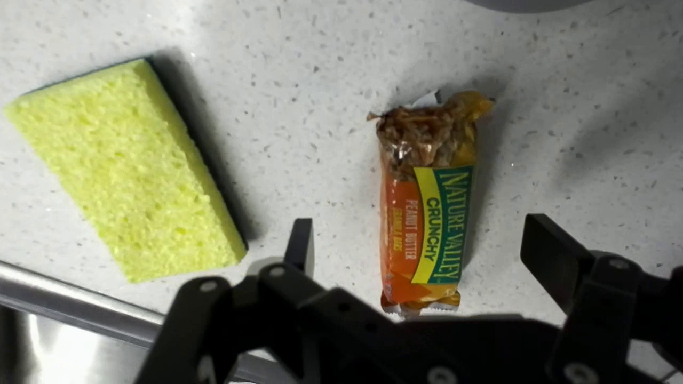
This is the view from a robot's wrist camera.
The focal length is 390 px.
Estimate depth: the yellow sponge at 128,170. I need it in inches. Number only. 7.2
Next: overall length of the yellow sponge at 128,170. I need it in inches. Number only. 4.2
